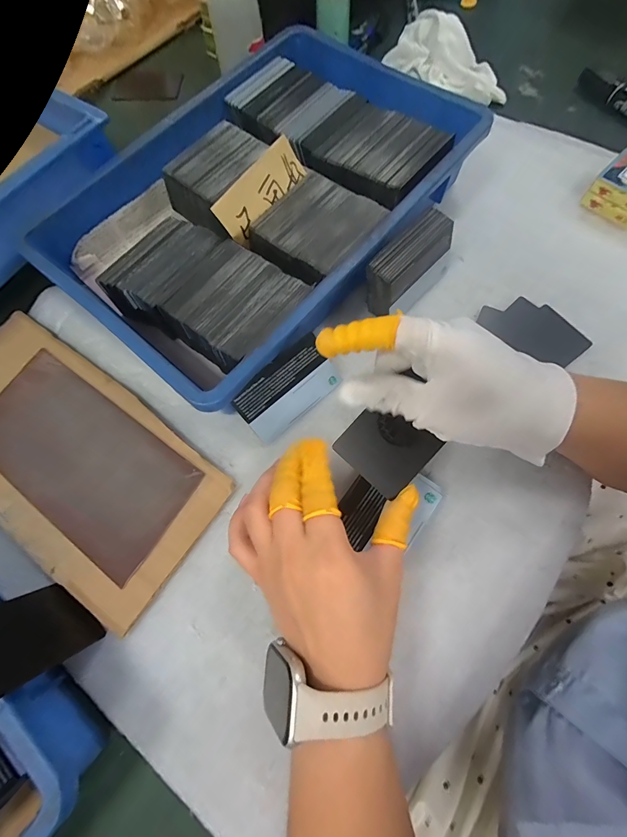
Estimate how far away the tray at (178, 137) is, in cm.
33.2
